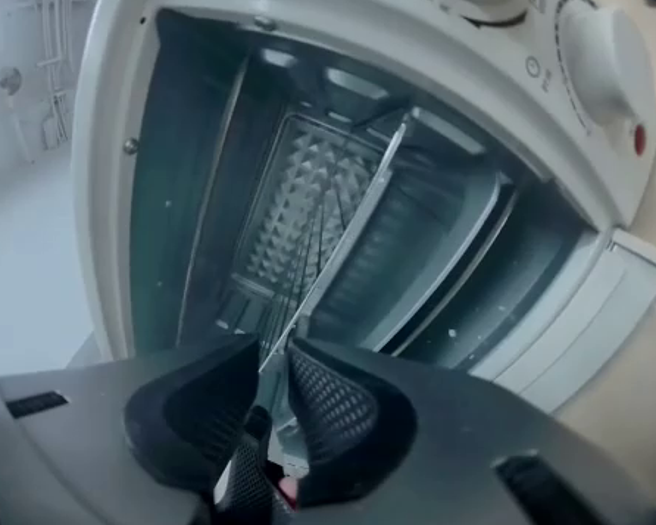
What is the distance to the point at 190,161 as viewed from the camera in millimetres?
103

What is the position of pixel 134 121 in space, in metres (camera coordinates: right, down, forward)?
(-0.076, -0.056, 0.055)

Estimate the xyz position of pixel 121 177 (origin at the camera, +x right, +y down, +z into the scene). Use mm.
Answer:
(-89, -35, 64)

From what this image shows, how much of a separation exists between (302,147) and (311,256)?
171mm

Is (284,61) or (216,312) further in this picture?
(216,312)

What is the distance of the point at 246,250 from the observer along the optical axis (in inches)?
14.26

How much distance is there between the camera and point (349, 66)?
0.212 feet

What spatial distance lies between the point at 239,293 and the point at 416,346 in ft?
0.989

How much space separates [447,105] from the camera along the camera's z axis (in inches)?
2.61

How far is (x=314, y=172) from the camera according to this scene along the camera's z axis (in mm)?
295

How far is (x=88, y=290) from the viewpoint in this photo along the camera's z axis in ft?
0.282

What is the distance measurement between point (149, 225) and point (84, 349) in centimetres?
108.2

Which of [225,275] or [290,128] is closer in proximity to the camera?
[290,128]

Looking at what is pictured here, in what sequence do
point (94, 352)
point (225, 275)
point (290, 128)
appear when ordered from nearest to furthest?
point (290, 128)
point (225, 275)
point (94, 352)

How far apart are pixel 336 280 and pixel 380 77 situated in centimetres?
29.3

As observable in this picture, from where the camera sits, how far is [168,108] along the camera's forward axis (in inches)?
2.62

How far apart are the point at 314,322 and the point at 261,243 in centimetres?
16.0

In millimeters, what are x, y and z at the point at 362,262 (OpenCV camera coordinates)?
(46, 0, 301)

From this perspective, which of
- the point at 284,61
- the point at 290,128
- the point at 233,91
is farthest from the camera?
the point at 290,128

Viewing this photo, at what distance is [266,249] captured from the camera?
0.359 m

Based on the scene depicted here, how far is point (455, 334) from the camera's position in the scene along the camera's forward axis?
16.6 cm

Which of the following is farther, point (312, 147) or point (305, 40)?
point (312, 147)
